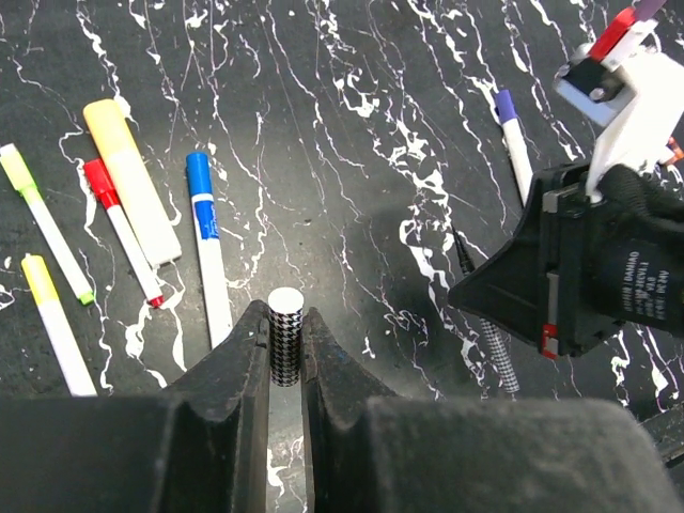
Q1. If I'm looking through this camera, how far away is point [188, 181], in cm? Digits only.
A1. 30.9

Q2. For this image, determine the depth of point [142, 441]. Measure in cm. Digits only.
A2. 3.3

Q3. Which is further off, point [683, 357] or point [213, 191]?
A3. point [683, 357]

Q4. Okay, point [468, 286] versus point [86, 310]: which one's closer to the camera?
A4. point [86, 310]

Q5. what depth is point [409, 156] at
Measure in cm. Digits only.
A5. 39.1

